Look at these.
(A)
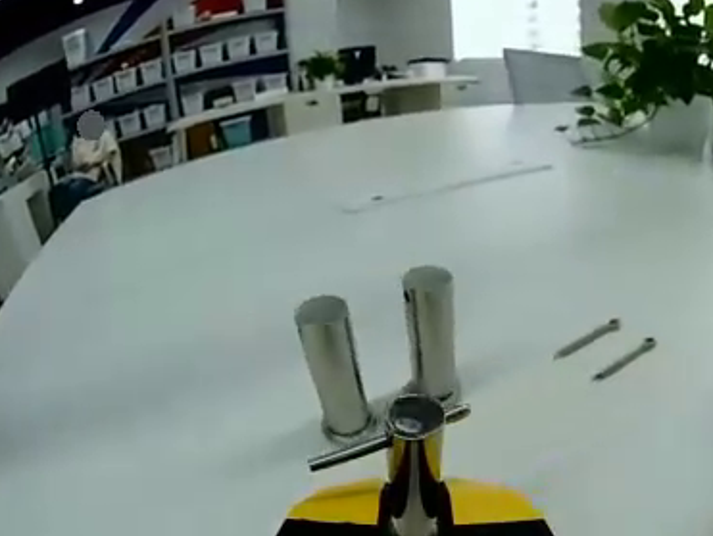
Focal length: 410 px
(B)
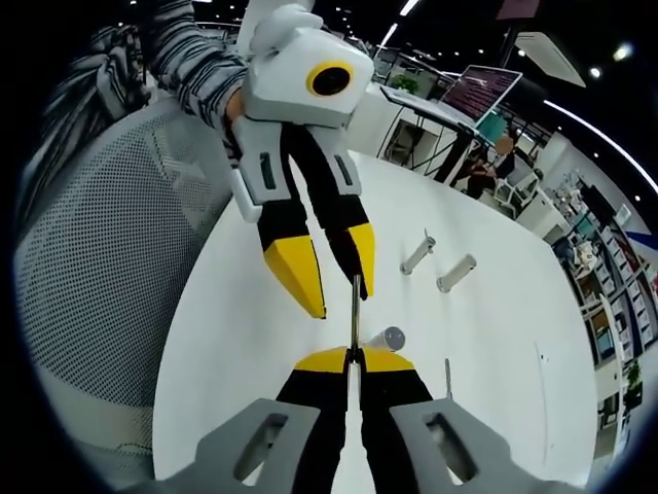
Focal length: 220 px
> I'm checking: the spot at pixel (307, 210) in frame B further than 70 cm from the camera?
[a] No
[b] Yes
a
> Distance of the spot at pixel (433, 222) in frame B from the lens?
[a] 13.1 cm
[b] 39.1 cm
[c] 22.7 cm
b
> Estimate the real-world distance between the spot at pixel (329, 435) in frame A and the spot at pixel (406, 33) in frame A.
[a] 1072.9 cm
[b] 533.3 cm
b
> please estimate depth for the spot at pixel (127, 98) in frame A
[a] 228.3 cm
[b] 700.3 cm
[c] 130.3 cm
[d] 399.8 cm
d
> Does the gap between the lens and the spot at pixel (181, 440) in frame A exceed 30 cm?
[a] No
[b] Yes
a
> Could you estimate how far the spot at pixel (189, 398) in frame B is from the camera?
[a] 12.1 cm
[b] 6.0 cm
a
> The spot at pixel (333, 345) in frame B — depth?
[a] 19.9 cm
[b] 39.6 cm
a
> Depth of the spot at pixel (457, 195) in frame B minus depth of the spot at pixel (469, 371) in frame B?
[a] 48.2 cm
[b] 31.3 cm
b
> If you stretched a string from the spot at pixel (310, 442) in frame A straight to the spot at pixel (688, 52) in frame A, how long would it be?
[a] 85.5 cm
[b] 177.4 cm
a
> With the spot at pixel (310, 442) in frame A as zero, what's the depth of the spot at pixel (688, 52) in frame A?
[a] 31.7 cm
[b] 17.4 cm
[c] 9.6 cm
a
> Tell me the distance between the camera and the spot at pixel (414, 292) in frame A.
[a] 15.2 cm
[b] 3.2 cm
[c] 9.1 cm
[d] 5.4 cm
a
